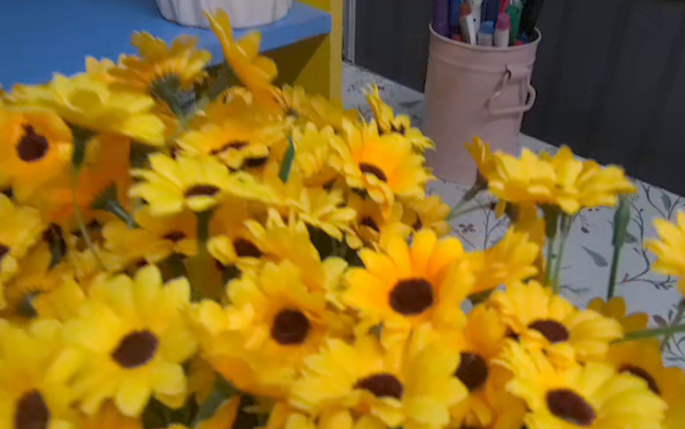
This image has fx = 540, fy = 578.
Input: Depth estimate for the point at (x=427, y=319), please. I need it in cm. Digits only.
Output: 13.1
Input: Depth difference? the point at (x=673, y=15) vs. the point at (x=528, y=380). I need it in cm. Digits only.
Output: 39.0
Input: Can you tell if the point at (x=508, y=105) is more than 100 centimetres away from the camera? Answer yes or no.
Output: No.
